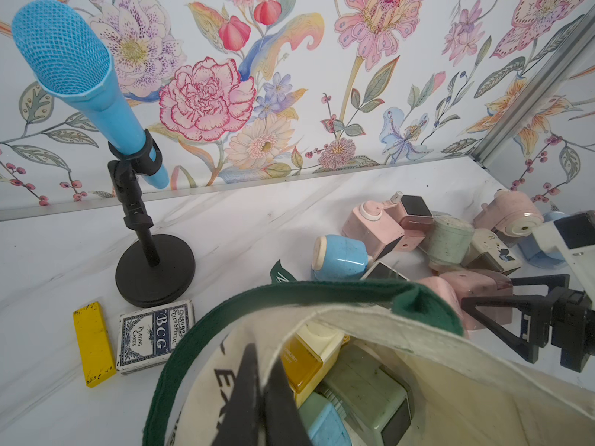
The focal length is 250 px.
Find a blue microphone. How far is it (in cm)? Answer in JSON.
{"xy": [64, 51], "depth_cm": 14.7}
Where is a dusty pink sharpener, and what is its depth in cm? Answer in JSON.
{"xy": [478, 282], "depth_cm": 33.8}
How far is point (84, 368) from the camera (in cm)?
28.7
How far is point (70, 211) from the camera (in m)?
0.457
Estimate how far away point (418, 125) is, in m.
0.576
